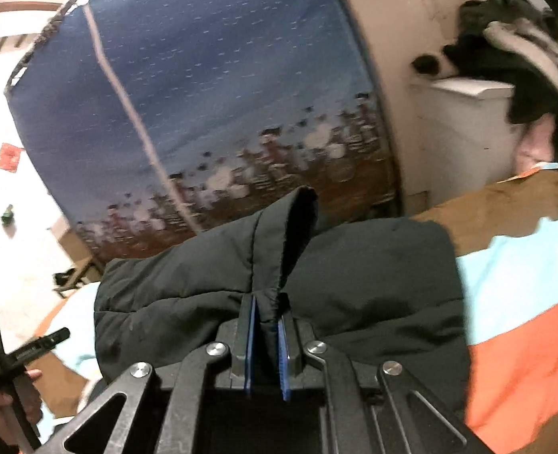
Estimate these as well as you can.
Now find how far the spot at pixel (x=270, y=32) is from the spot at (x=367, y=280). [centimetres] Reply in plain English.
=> distance from the spot at (x=367, y=280) to the spot at pixel (x=270, y=32) is roughly 76.3 cm
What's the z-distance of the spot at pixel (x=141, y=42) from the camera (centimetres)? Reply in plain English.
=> The spot at pixel (x=141, y=42) sits 55.5 cm from the camera.
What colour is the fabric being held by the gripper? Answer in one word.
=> Black
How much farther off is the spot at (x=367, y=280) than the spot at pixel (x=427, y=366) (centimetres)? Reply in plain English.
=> From the viewpoint, the spot at (x=367, y=280) is farther than the spot at pixel (x=427, y=366) by approximately 7.9 cm.
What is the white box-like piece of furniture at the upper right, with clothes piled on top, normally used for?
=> It looks like a cabinet or hamper, which is normally used for storing things such as clothes.
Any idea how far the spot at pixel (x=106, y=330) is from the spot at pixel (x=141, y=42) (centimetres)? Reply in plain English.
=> The Euclidean distance from the spot at pixel (x=106, y=330) to the spot at pixel (x=141, y=42) measures 88.0 cm.
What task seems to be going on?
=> A gripper seems to be picking up or folding a piece of cloth.
